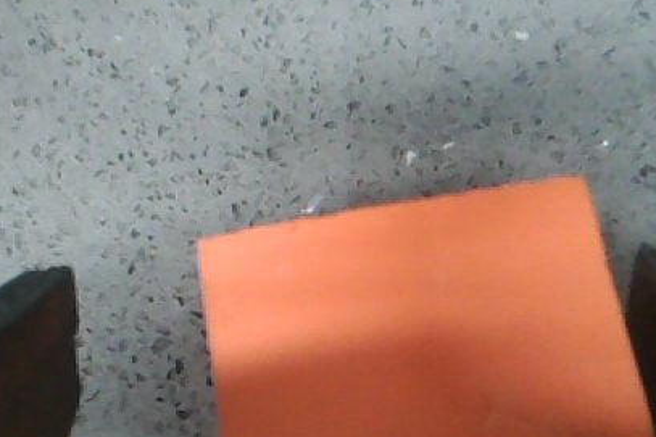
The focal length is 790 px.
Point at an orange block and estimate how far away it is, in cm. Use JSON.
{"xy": [431, 395], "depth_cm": 10.8}
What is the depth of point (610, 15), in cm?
19.6
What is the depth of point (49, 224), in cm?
17.9
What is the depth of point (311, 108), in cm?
18.8
